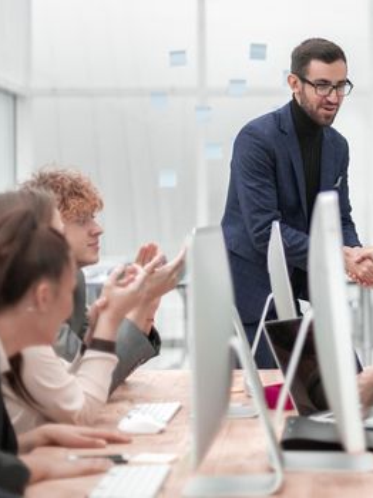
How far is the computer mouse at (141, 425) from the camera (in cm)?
203.1
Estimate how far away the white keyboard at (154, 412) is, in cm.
225.0
